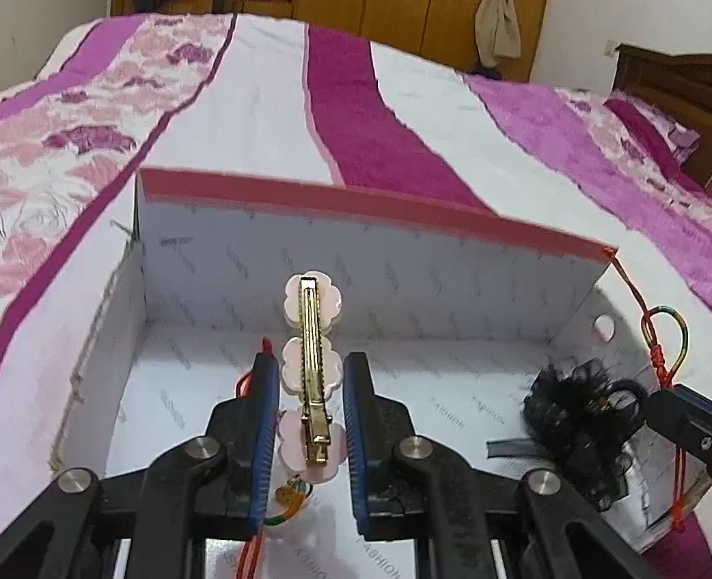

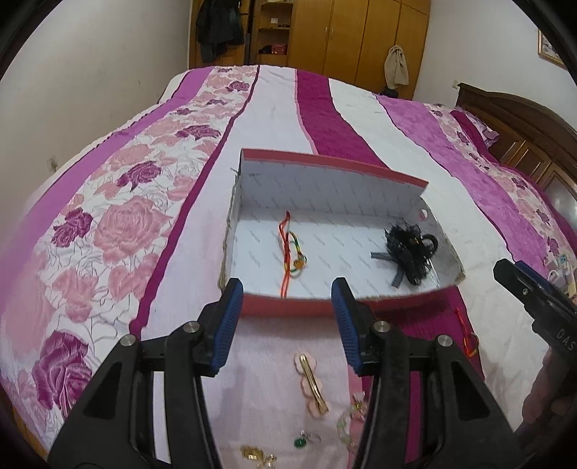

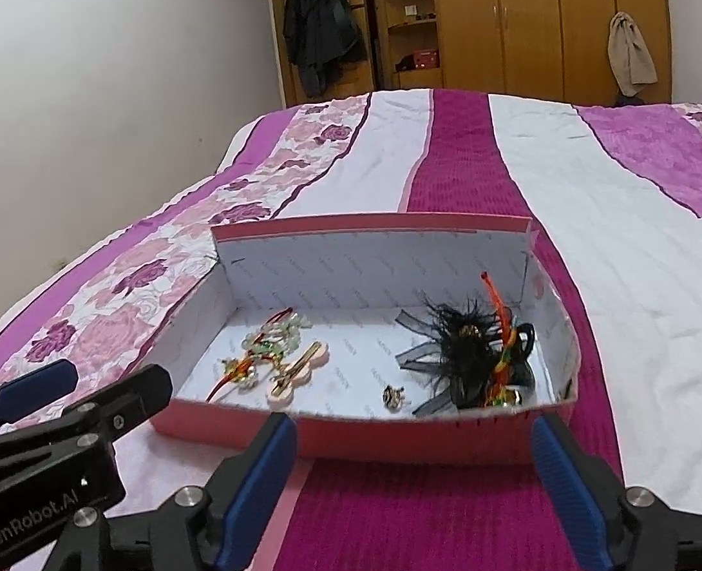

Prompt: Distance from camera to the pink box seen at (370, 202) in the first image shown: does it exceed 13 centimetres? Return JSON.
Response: {"answer": true}

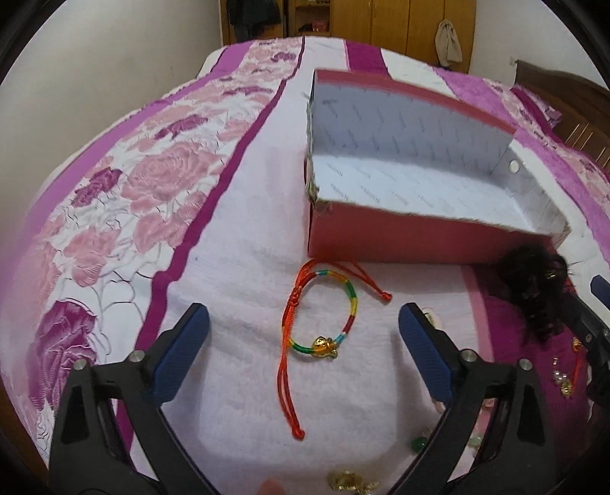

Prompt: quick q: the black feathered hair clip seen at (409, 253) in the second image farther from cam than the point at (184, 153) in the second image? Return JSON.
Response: {"answer": false}

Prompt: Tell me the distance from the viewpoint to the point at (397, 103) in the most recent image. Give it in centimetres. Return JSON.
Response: {"answer_cm": 20.0}

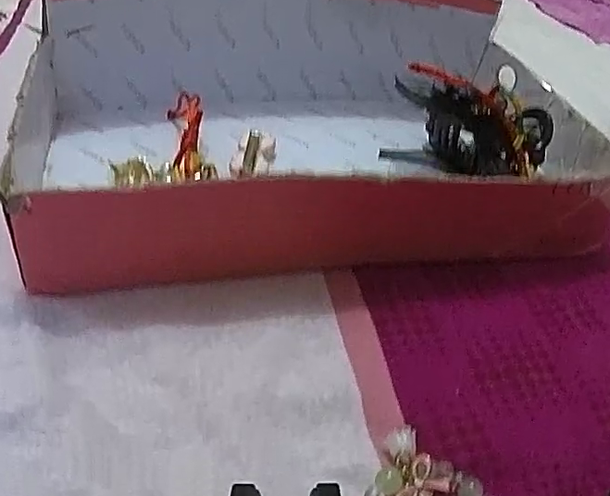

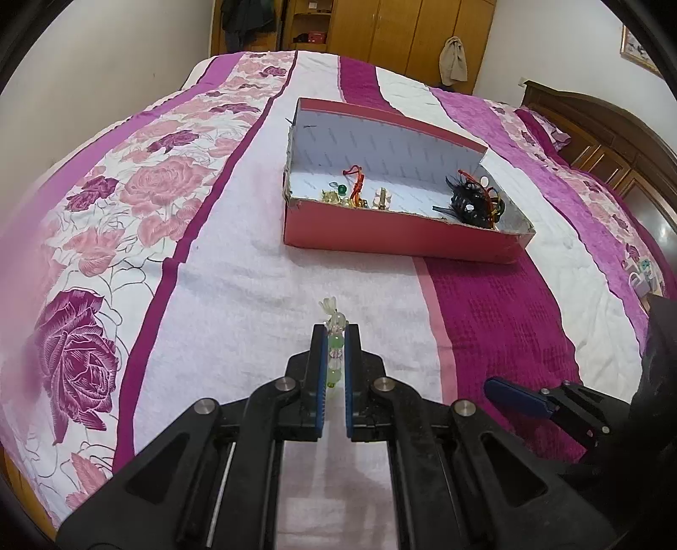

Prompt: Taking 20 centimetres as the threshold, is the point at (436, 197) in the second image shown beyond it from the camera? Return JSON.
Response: {"answer": true}

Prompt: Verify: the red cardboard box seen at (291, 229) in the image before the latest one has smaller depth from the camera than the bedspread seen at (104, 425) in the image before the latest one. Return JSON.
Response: {"answer": false}

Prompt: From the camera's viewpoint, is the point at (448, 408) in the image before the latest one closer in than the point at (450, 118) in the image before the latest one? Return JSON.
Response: {"answer": true}

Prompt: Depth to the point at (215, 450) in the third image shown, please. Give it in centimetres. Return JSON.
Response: {"answer_cm": 23.0}

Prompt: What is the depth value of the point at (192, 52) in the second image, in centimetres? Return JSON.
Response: {"answer_cm": 211.1}

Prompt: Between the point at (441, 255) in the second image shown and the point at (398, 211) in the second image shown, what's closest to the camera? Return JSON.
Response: {"answer": "point at (441, 255) in the second image shown"}

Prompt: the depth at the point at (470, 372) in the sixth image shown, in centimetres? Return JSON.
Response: {"answer_cm": 15.7}

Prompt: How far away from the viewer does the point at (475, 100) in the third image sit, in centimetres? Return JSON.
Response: {"answer_cm": 109.7}

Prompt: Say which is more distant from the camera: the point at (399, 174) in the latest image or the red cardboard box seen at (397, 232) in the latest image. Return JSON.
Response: {"answer": "point at (399, 174) in the latest image"}

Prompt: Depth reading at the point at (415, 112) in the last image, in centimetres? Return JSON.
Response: {"answer_cm": 76.5}

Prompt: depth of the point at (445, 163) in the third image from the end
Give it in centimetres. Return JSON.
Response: {"answer_cm": 24.5}

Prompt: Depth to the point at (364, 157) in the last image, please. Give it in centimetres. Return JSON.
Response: {"answer_cm": 31.7}

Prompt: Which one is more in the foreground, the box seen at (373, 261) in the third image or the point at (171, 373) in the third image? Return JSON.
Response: {"answer": "point at (171, 373) in the third image"}

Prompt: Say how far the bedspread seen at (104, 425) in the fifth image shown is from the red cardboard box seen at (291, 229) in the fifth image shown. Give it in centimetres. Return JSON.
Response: {"answer_cm": 9.2}

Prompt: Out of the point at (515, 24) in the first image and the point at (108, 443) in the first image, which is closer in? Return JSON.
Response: {"answer": "point at (108, 443) in the first image"}

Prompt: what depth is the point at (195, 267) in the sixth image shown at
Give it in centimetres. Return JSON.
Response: {"answer_cm": 17.8}

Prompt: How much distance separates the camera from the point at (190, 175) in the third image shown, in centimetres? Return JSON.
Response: {"answer_cm": 216.8}

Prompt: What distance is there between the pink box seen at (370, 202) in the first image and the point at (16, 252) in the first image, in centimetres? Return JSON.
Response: {"answer_cm": 22.1}

